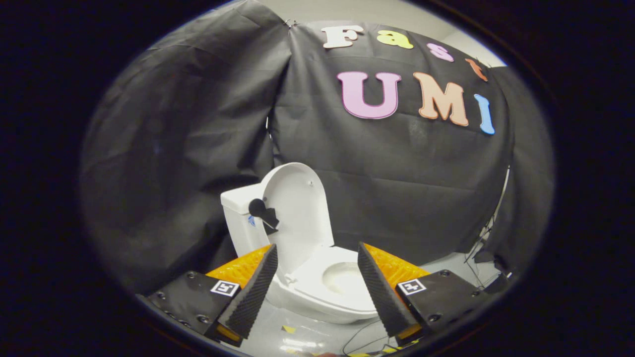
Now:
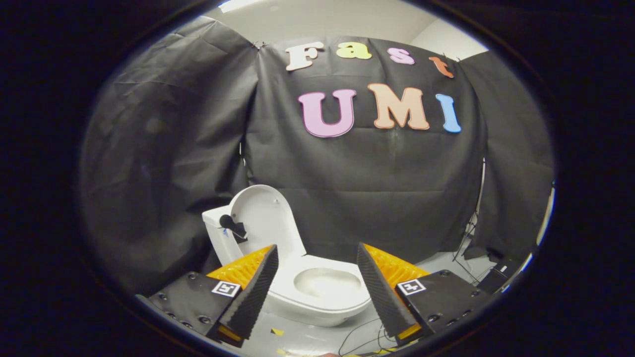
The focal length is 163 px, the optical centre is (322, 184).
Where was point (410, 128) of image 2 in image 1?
[451, 122]
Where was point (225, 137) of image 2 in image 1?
[252, 108]
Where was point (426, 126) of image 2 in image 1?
[466, 123]
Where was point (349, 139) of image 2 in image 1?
[390, 123]
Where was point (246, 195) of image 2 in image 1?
[280, 173]
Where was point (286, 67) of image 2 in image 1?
[324, 45]
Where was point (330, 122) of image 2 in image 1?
[372, 104]
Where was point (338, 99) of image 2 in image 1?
[382, 81]
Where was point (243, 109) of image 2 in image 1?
[274, 81]
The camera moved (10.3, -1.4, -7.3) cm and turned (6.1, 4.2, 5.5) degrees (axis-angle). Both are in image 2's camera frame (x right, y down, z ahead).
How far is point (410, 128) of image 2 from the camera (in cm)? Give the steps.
In image 1: (451, 122)
Lens distortion: too large to triangulate
Depth by eye ~ 71.1 cm
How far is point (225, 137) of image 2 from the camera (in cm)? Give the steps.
In image 1: (252, 108)
Lens distortion: too large to triangulate
Depth by eye ~ 68.3 cm
